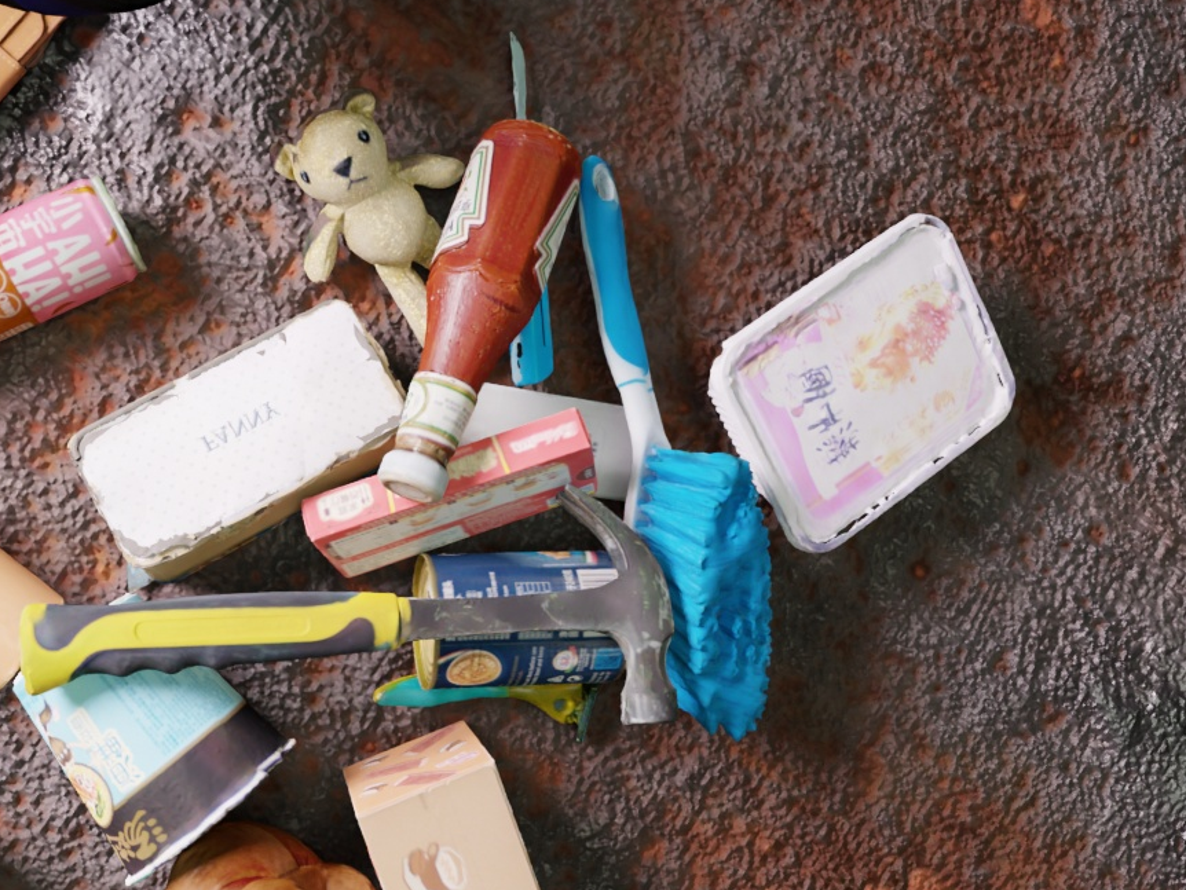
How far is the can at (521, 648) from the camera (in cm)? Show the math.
Edge pixels: (413, 659), (621, 652)
Actual size across the line of sight ~ 11.6 cm
Apparent size = sqrt((621 - 413)**2 + (659 - 652)**2) = 208 px
Focal length ~ 1260 px
Distance from the camera = focal length * actual size / apparent size = 1260 * 11.6 / 208 = 70.3 cm
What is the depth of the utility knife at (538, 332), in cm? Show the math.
Edge pixels: (509, 32), (536, 386)
Actual size across the line of sight ~ 20.1 cm
Apparent size = sqrt((536 - 509)**2 + (386 - 32)**2) = 355 px
Distance from the camera = focal length * actual size / apparent size = 1260 * 20.1 / 355 = 71.3 cm
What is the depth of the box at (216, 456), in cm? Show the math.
Edge pixels: (101, 516), (387, 360)
Actual size across the line of sight ~ 17.3 cm
Apparent size = sqrt((387 - 101)**2 + (516 - 360)**2) = 326 px
Distance from the camera = focal length * actual size / apparent size = 1260 * 17.3 / 326 = 66.9 cm
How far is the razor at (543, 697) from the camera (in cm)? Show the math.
Edge pixels: (381, 685), (589, 721)
Actual size across the line of sight ~ 12.1 cm
Apparent size = sqrt((589 - 381)**2 + (721 - 685)**2) = 211 px
Distance from the camera = focal length * actual size / apparent size = 1260 * 12.1 / 211 = 72.3 cm
